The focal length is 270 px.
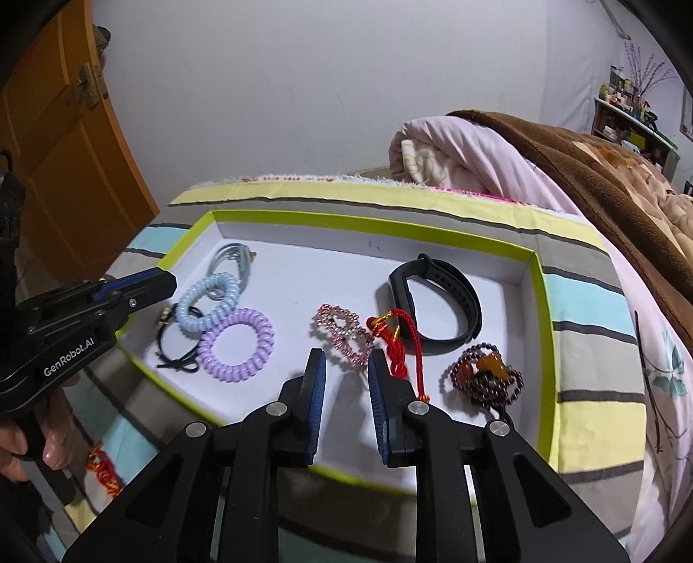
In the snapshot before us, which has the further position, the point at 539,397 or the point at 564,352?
the point at 564,352

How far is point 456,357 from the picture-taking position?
0.143 metres

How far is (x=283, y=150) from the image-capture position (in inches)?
41.51

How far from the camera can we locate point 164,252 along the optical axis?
0.256 metres

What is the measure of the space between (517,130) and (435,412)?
549 mm

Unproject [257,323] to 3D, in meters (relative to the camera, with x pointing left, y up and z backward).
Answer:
(0.057, -0.021, -0.167)

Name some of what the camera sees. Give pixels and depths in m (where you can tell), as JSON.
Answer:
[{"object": "light-blue coil hair tie", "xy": [208, 301]}, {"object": "red knotted cord", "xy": [396, 342]}, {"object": "purple coil tie", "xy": [236, 344]}, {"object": "black hair tie", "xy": [176, 347]}, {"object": "black wristband", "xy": [438, 310], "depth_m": 0.165}, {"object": "pink rhinestone hair clip", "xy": [342, 331], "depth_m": 0.161}]

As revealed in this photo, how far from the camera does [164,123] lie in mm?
789

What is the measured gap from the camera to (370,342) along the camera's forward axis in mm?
154

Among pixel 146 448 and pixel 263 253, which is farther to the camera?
pixel 263 253

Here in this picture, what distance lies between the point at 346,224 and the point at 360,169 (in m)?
1.145

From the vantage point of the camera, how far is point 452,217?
0.226m

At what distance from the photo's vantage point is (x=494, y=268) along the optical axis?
0.168 metres

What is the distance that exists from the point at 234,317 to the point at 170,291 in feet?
0.167

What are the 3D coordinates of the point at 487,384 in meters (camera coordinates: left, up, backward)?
(-0.069, -0.045, -0.110)

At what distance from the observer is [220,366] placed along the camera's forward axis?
151mm

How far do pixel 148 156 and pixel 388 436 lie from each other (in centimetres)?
140.6

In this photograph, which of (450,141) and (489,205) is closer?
(489,205)
